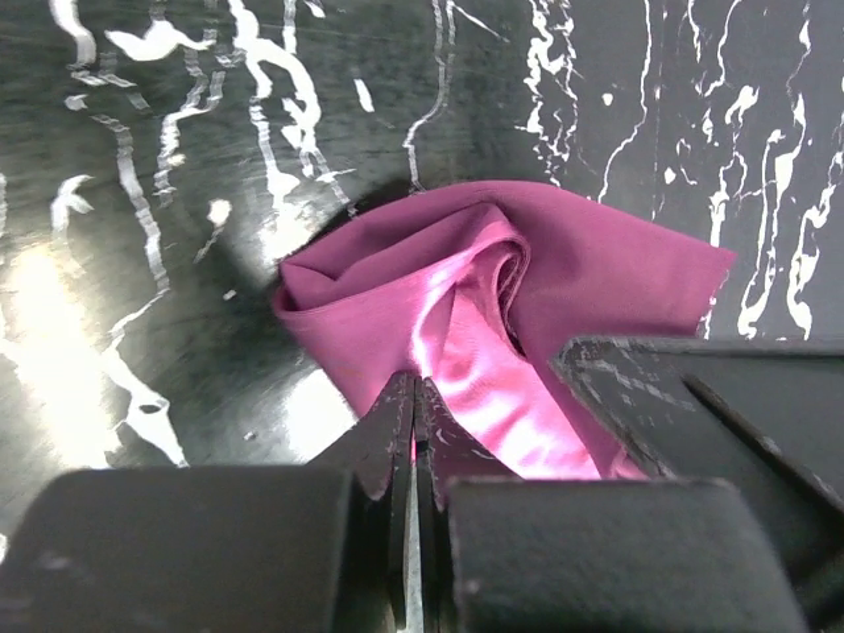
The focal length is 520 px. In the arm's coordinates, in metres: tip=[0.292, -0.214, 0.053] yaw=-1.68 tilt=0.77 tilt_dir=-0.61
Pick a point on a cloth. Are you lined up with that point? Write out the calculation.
Cloth: pixel (479, 269)
Going straight down, the gripper lands at: (368, 350)
Error right in the image: about 0.023 m
Error up in the image: about 0.034 m
Image right, in the arm's axes = (cos(yaw), sin(yaw)) = (cos(-1.68), sin(-1.68)) = (-0.109, -0.994)
Image up, in the arm's axes = (-sin(yaw), cos(yaw)) = (0.994, -0.109)
Move = error right * image right + error up * image up = 0.023 * (-0.109, -0.994) + 0.034 * (0.994, -0.109) = (0.031, -0.027) m
New position = tip + move = (0.292, -0.214) + (0.031, -0.027) = (0.323, -0.241) m
Distance to move = sqrt(0.031^2 + (-0.027)^2) = 0.041 m
Lined up (within 0.02 m)? 0.041 >= 0.02, so no
